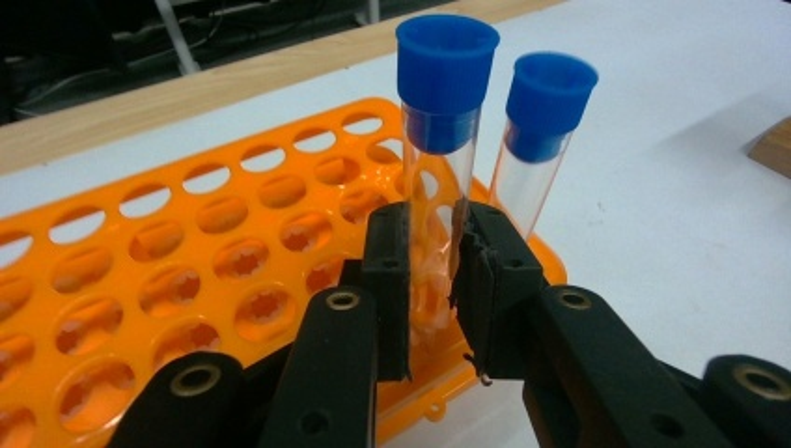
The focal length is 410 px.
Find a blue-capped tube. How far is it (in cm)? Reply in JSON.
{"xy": [556, 79], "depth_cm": 8.0}
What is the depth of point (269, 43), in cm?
162.7
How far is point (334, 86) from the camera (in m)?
0.285
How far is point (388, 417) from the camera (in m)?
0.118
